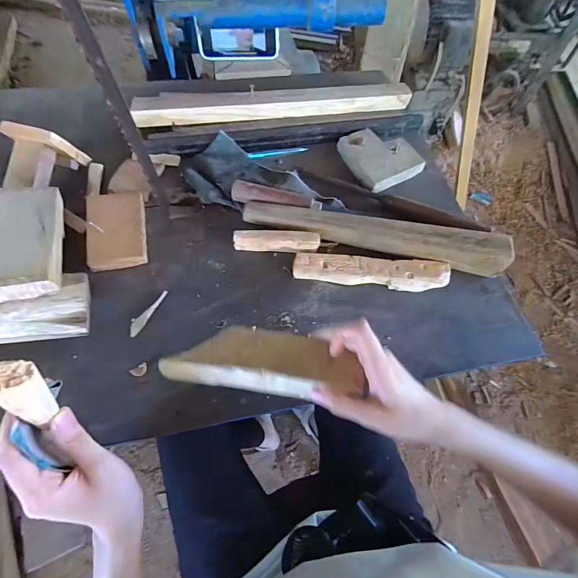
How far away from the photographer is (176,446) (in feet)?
1.85

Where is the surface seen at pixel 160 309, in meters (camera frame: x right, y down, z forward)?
(-0.158, 0.025, 0.422)

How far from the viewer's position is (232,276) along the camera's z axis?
0.45 m

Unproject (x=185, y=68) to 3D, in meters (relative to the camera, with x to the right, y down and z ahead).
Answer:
(-0.255, -0.548, 0.858)

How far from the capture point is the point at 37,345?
1.254 ft

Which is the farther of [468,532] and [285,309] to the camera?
[468,532]

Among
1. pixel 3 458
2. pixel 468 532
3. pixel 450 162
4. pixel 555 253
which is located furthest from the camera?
pixel 450 162

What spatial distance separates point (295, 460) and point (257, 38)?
1073mm

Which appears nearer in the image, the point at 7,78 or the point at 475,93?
the point at 475,93

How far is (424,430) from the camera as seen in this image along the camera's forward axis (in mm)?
300

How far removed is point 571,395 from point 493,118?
139.8cm

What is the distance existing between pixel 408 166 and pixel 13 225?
541 millimetres

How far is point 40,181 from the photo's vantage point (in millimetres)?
480

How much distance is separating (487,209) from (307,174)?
4.540 feet

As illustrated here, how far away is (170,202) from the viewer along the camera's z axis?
20.30 inches

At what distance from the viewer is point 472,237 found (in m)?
0.44

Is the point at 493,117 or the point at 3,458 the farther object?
the point at 493,117

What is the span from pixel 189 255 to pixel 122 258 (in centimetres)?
8.4

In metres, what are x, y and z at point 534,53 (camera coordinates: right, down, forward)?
(1.231, -1.179, 1.657)

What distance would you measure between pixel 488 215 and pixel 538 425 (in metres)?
0.94

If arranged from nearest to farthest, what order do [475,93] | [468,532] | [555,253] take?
[468,532]
[475,93]
[555,253]

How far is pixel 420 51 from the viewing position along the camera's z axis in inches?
49.74

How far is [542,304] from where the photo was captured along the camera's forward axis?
133.3 cm
